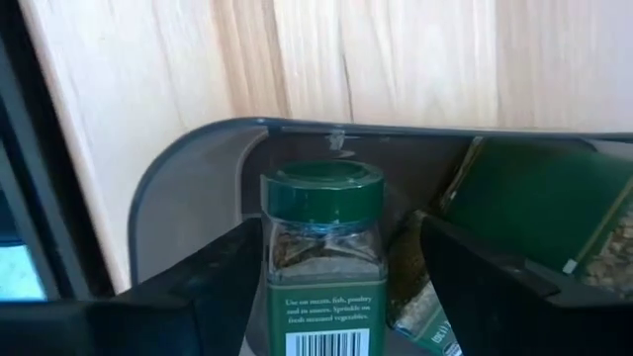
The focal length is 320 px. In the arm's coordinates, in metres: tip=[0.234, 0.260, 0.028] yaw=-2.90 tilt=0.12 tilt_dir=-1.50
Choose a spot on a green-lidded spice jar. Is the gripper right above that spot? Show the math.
Green-lidded spice jar: pixel (321, 194)
Going straight down, the gripper lands at: (347, 232)
Gap right in the image ≈ -0.009 m
Gap up in the image ≈ 0.018 m
Image right, in the arm's axes = (cos(yaw), sin(yaw)) = (cos(-2.90), sin(-2.90)) = (-0.971, -0.239)
Image up, in the arm's axes = (-sin(yaw), cos(yaw)) = (0.239, -0.971)
Move = gap right × image right + gap up × image up = -0.009 × (-0.971, -0.239) + 0.018 × (0.239, -0.971) = (0.013, -0.015) m
Target = tip + move = (0.234, 0.260) + (0.013, -0.015) = (0.247, 0.245) m
Distance to move = √(0.013² + (-0.015)²) = 0.01985 m
Lined up (within 0.02 m)? 0.01985 < 0.02, so yes
